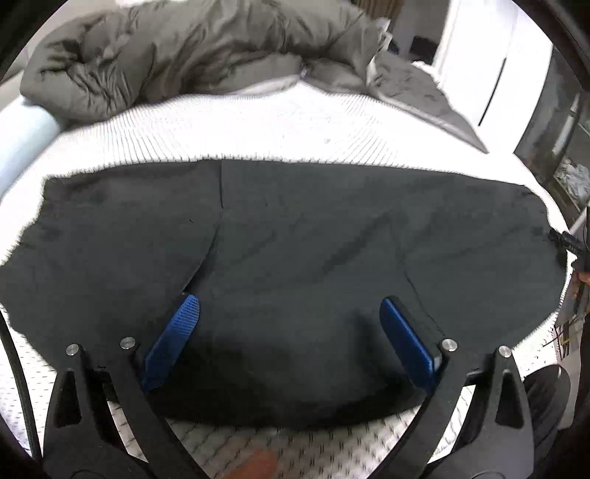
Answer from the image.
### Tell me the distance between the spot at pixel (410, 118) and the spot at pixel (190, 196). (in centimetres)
64cm

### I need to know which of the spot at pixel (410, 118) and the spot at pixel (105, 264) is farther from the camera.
the spot at pixel (410, 118)

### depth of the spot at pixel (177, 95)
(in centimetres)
44cm

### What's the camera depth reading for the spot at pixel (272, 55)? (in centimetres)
51cm

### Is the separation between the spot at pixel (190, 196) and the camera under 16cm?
no

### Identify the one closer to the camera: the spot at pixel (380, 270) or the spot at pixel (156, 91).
the spot at pixel (380, 270)

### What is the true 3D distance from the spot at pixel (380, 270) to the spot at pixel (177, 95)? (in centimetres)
59cm

